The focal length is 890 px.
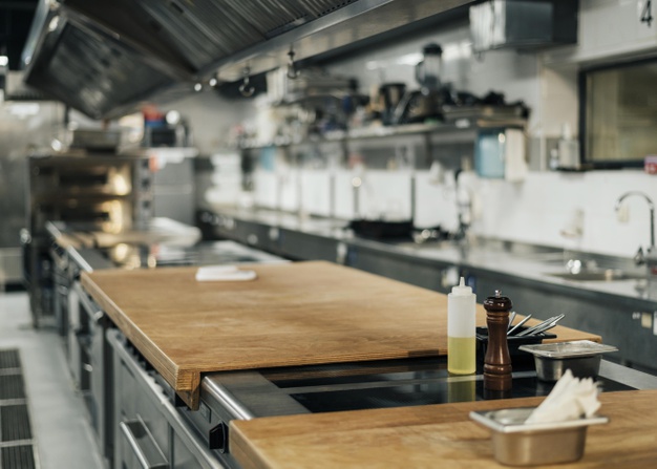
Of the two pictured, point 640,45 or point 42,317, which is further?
point 42,317

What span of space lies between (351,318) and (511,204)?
3079 mm

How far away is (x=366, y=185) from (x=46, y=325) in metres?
3.27

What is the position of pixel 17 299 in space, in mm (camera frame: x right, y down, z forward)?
(-3517, 735, 10094)

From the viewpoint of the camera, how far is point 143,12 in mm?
3951

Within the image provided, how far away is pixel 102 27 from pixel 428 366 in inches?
93.7

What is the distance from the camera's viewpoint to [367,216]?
764 centimetres

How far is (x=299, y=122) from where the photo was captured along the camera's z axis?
28.7 feet

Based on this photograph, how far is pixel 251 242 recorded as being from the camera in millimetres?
8906

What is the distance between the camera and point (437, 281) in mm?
4977

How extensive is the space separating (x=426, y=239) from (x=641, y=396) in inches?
170

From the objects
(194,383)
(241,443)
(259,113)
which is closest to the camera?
(241,443)

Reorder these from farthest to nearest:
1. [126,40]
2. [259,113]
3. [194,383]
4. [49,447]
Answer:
[259,113]
[49,447]
[126,40]
[194,383]

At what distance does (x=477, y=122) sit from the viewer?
5.28 metres

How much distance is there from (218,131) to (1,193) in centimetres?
294

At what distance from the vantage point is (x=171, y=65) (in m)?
4.09

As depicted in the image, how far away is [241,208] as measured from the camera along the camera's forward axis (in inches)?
450

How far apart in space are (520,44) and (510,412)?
12.2 feet

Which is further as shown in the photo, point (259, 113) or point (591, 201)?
point (259, 113)

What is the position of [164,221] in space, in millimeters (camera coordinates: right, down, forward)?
(-1527, -117, 8305)

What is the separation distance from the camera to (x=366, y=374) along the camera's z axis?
212cm

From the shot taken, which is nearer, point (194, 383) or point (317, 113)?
point (194, 383)

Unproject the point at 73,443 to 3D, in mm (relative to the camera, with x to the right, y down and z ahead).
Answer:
(-1363, 1118, 4781)
